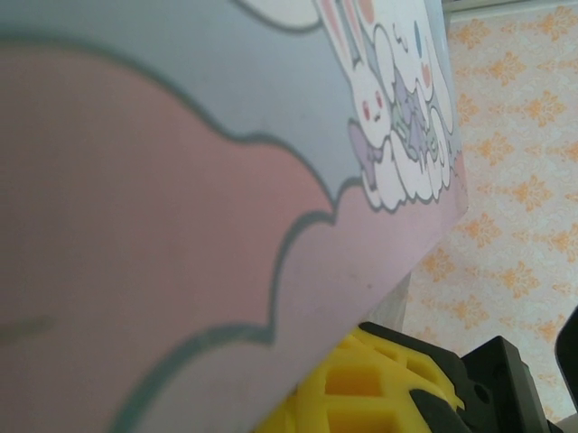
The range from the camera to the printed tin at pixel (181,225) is 1.8 in.
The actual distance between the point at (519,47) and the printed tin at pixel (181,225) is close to 29.7 in.
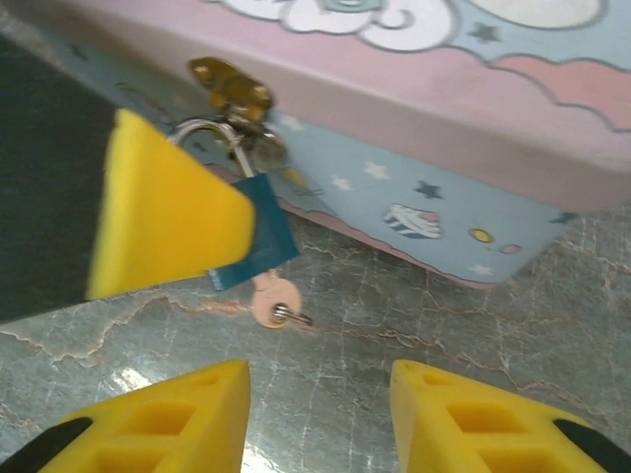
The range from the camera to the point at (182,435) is 2.4 in.
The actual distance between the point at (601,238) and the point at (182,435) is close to 6.5 in.
